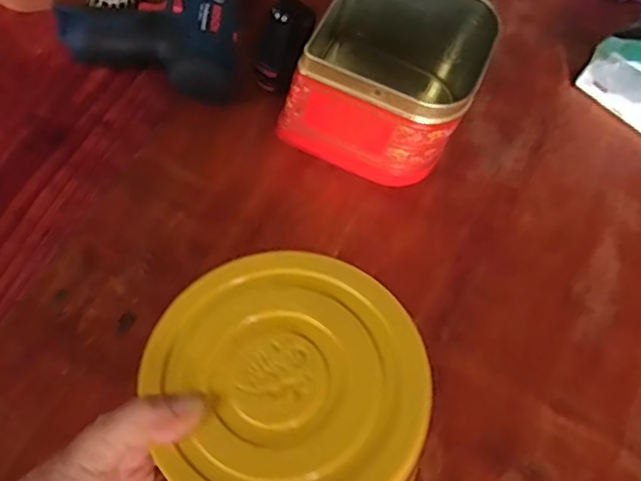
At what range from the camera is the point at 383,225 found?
542 millimetres

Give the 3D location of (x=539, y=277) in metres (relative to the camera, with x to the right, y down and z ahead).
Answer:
(0.170, 0.032, 0.548)

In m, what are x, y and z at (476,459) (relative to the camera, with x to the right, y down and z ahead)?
(0.106, 0.157, 0.465)

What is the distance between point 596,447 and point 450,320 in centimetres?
13.3

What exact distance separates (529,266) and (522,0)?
33.6cm

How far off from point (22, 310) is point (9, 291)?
2.8 centimetres

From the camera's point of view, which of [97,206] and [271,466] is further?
[97,206]

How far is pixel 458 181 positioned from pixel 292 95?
0.551 feet

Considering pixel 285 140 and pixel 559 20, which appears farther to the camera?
pixel 559 20

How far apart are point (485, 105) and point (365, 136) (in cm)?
16.2

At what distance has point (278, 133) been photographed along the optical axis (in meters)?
0.55

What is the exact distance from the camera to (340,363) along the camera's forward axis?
11.84 inches

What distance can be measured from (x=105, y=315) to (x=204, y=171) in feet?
0.50

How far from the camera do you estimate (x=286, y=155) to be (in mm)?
551

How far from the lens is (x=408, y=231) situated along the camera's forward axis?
1.788 feet

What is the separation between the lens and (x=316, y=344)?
0.31 meters

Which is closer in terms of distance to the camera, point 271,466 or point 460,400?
point 271,466

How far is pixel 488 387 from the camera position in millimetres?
496

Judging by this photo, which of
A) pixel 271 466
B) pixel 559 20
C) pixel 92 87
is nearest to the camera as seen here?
pixel 271 466

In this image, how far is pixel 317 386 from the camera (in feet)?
0.97

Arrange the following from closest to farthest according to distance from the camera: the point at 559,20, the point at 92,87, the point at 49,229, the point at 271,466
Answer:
the point at 271,466 < the point at 49,229 < the point at 92,87 < the point at 559,20

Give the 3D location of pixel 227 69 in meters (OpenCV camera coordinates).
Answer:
(-0.086, -0.153, 0.561)

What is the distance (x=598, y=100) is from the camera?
0.67 metres
